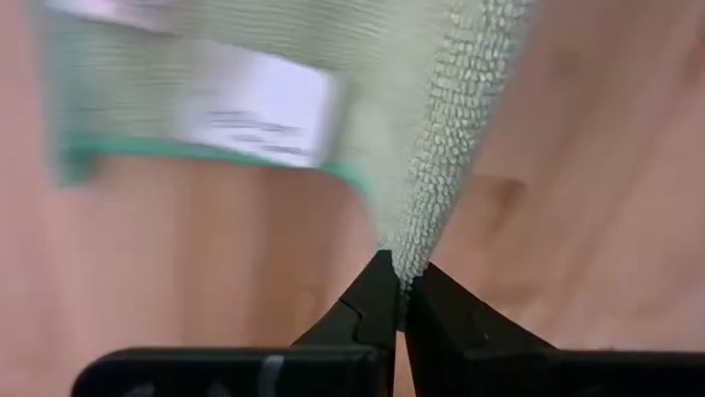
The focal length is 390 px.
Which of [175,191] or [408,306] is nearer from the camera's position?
[408,306]

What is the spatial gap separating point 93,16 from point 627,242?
24.8cm

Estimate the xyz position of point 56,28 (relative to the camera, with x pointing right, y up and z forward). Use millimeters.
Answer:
(-92, 53, 125)

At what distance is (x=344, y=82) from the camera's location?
0.464 feet

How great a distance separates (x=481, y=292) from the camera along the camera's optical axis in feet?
0.66

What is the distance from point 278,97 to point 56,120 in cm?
7.6

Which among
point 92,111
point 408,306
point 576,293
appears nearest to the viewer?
point 408,306

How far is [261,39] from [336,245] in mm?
89

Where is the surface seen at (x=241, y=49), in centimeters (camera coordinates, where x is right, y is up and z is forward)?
(-3.7, 5.0, 13.4)

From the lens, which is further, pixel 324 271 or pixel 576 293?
pixel 576 293

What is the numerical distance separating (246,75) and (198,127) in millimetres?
26

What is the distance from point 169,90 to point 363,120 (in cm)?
6.8

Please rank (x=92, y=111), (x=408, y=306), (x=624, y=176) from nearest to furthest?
1. (x=408, y=306)
2. (x=92, y=111)
3. (x=624, y=176)

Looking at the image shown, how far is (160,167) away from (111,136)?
0.02 metres

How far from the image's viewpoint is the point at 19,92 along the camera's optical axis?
0.437 ft

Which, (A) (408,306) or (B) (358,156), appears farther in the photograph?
(B) (358,156)

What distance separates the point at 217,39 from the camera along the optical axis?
13.2cm

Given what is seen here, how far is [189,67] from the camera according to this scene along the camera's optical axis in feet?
0.44

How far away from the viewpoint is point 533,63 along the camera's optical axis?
14.6 centimetres

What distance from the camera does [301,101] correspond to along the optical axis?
0.14 m

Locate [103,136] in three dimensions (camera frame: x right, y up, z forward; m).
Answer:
(-0.089, 0.022, 0.143)

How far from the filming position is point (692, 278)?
0.22 meters

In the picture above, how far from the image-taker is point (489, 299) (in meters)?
0.20
